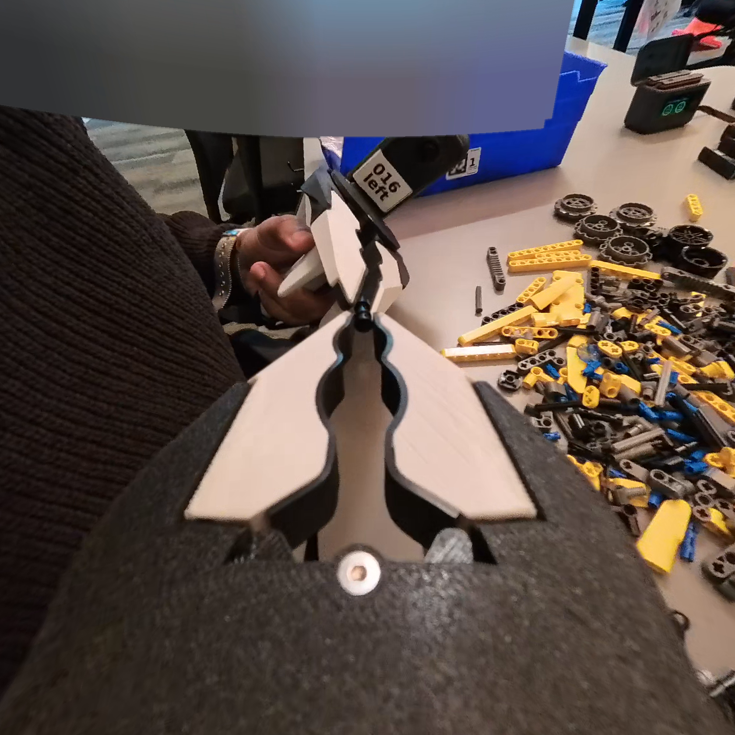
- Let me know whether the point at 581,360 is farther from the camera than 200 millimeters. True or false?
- true
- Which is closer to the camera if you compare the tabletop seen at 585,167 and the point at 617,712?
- the point at 617,712
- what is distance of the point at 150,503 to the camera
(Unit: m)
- 0.067 meters
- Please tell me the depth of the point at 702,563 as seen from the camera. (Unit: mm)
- 176 millimeters
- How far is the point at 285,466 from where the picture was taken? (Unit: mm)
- 74 millimeters
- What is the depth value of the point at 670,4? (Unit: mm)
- 2293 millimeters
